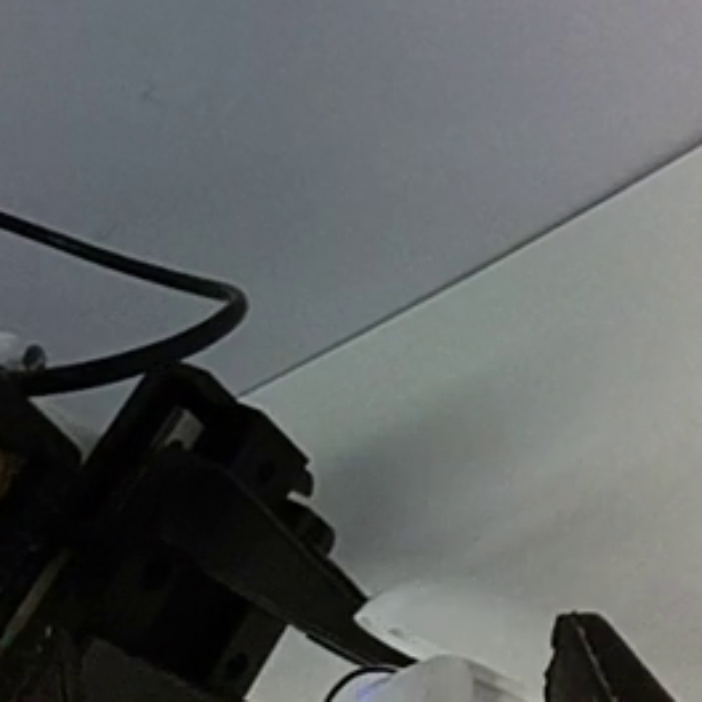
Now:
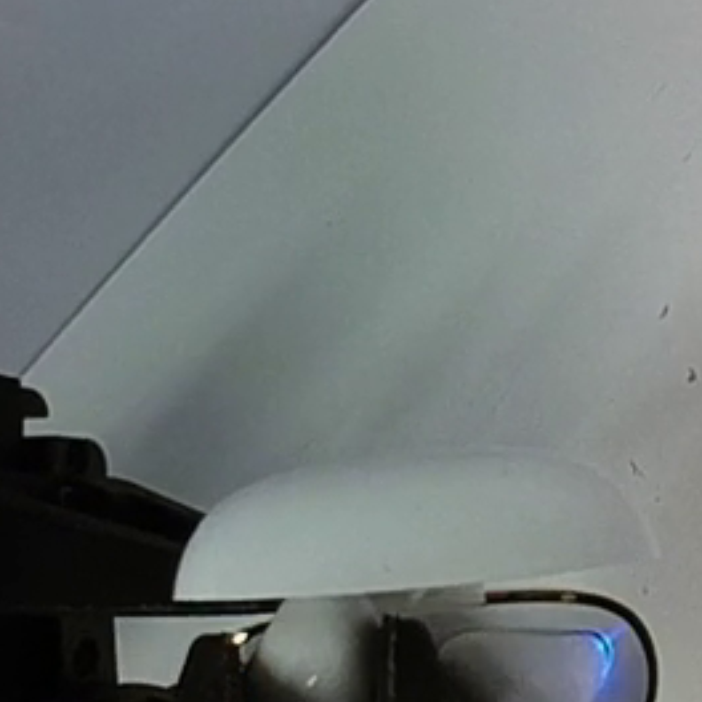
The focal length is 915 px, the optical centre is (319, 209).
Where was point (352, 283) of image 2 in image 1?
[562, 415]
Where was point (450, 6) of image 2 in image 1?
out of view
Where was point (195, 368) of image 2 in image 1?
[404, 438]
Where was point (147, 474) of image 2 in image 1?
[331, 512]
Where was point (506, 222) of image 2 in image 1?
out of view
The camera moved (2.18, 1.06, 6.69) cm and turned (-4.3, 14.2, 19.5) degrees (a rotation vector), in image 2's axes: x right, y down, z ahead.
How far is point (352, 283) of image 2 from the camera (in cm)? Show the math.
Same point in image 1: (562, 415)
Lens distortion: too large to triangulate
Depth by eye ≈ 47.8 cm
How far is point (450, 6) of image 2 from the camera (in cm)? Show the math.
Same point in image 1: out of view, so can't triangulate
Depth by eye ≈ 56.8 cm
